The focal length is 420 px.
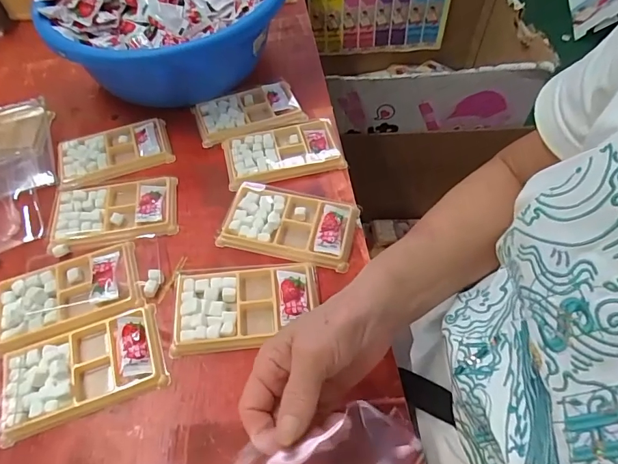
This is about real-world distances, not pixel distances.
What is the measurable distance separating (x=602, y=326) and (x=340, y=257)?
241 millimetres

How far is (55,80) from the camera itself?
0.603 meters

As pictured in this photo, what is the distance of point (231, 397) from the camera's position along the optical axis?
36.1cm

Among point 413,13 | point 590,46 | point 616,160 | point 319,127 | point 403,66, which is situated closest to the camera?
point 616,160

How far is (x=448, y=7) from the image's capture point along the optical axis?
1.015 metres

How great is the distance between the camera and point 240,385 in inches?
14.43

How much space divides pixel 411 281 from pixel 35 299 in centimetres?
34.8

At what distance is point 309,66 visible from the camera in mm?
620

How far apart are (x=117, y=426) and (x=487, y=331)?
0.299 meters

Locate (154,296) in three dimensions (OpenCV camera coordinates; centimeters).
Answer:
(-15.4, 6.3, 41.2)

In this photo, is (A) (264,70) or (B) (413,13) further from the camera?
(B) (413,13)

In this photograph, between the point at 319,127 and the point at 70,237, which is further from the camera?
the point at 319,127

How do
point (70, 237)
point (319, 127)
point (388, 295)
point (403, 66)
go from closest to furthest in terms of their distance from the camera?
point (388, 295) < point (70, 237) < point (319, 127) < point (403, 66)

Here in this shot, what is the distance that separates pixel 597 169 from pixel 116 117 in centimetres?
53.9

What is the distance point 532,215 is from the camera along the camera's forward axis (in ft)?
0.831

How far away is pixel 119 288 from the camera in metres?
0.404

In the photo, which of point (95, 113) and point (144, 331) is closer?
point (144, 331)

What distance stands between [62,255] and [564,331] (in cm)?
43.3

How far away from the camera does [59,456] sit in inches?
13.22

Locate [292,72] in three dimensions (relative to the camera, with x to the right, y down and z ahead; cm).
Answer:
(-2.4, -23.3, 60.5)

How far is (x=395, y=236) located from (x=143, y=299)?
0.771m

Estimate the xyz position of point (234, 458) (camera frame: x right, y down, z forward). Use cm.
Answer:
(-5.9, 17.6, 33.6)

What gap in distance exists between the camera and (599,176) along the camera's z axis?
0.708 feet
